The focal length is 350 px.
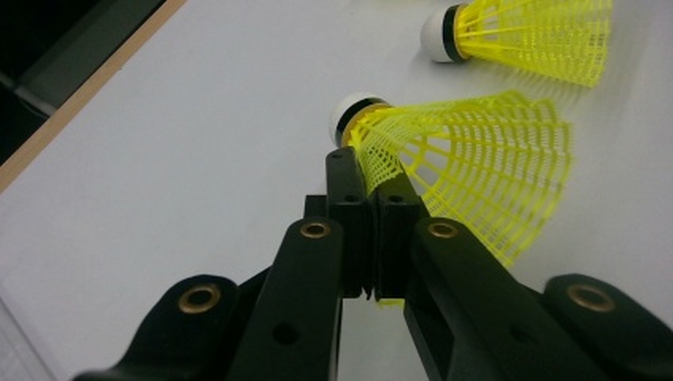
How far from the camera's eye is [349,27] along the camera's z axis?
0.238 meters

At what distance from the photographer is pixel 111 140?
271 mm

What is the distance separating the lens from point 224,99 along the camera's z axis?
247 millimetres

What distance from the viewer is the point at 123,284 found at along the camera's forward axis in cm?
19.1

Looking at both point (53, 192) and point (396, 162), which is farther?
point (53, 192)

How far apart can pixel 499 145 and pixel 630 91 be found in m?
0.068

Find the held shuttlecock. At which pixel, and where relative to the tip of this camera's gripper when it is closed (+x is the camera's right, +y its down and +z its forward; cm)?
(469, 170), offset (4.5, -1.0, 3.2)

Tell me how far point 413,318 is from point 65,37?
69.03 inches

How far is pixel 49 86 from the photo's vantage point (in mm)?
1325

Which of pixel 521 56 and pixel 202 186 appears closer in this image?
pixel 521 56

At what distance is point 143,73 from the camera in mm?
312

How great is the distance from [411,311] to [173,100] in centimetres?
25.7

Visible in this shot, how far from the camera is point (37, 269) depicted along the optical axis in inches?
8.78

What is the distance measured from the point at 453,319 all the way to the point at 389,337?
0.258 feet

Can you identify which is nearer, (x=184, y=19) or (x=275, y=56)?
(x=275, y=56)

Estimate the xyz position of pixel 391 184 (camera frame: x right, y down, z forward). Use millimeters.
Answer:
(15, -2, 93)

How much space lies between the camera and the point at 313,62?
0.233m

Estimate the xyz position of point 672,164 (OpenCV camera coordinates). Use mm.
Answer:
(125, -10, 127)
